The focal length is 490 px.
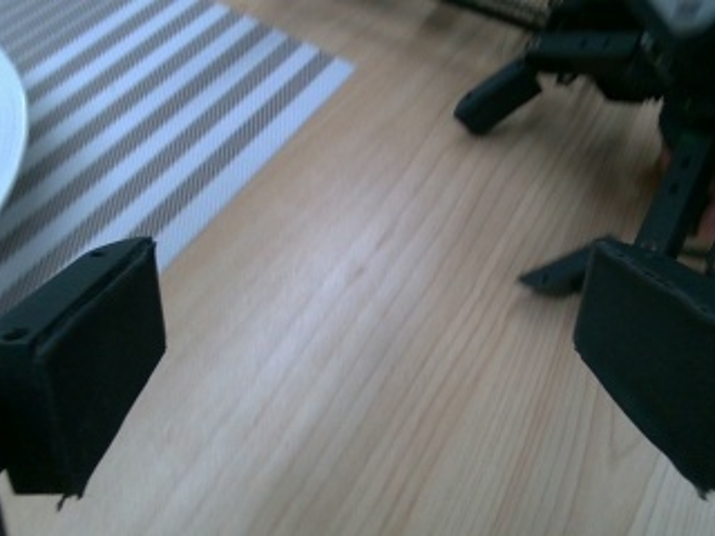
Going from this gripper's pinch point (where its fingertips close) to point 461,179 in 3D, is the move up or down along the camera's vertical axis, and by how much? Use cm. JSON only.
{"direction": "up", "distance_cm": 5.2}

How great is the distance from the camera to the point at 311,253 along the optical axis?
0.717 ft

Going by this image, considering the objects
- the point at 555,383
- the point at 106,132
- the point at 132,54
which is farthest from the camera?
the point at 132,54

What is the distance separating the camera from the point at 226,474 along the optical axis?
0.566 feet

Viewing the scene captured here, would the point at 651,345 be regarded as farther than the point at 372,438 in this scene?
No

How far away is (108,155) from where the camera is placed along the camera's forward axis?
0.238m

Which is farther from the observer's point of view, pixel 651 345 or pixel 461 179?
pixel 461 179

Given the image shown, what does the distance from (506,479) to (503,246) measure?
0.331ft

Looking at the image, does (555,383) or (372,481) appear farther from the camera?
(555,383)

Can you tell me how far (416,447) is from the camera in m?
0.182

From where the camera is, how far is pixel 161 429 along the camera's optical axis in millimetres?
178

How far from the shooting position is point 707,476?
71mm

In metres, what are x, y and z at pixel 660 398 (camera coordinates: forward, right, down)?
(0.080, 0.049, 0.021)

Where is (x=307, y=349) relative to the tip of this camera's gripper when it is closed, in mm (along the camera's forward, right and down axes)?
(83, -26, 26)

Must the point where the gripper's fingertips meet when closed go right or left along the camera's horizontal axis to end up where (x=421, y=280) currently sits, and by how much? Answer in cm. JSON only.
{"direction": "right", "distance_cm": 2.3}

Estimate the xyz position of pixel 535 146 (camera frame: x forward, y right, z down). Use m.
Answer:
(0.260, 0.094, -0.064)

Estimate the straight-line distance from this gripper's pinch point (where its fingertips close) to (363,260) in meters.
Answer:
0.105

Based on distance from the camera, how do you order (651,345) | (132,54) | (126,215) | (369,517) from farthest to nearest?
(132,54) → (126,215) → (369,517) → (651,345)

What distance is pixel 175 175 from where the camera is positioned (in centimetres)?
23.4

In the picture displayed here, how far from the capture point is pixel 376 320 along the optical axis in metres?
0.205

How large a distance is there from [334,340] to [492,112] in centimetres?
14.4

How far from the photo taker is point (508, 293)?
0.709 feet

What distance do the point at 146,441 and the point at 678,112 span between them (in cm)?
23.5

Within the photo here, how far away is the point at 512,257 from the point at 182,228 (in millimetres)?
153

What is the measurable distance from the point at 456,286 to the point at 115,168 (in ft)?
0.571

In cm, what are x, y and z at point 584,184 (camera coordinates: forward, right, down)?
(24.9, 11.4, -4.2)

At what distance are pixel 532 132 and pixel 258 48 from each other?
164 millimetres
